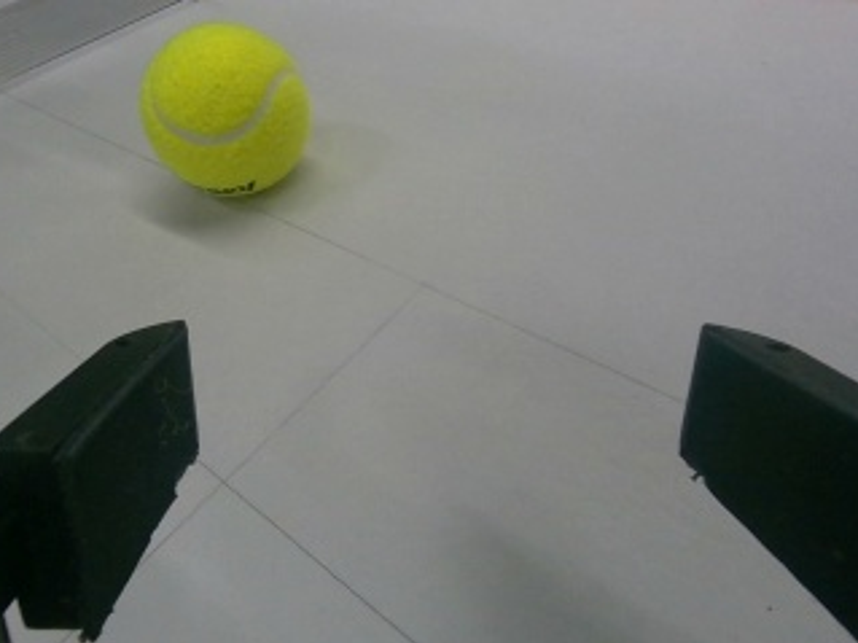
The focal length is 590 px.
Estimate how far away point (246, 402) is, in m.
0.180
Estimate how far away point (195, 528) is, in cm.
15.4
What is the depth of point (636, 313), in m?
0.188
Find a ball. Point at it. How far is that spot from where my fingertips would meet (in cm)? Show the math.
Where the fingertips would meet: pixel (429, 367), depth ≈ 11.2 cm
Ball: pixel (224, 111), depth ≈ 21.0 cm
Forward = object depth − fingertip depth = 21.0 − 11.2 = 9.8 cm
Right of the fingertips ≈ -6.6 cm
Down from the fingertips ≈ -8.5 cm
Total distance = √(forward² + right² + down²) = √(9.8² + (-6.6)² + (-8.5)²) = 14.6 cm
